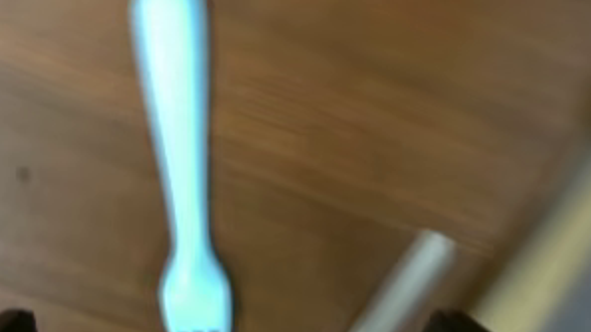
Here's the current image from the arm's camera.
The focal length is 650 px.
From this vantage point, how far off is the spot at column 271, row 132? Tell me briefly. 242mm from the camera.
Between the spot at column 408, row 199 and the spot at column 572, row 229, how far is it? Answer in a sentence. It comes to 66mm.
Calculate the distance from the spot at column 271, row 132 to the spot at column 474, row 231. Answer in a sentence. They're about 89mm apart.
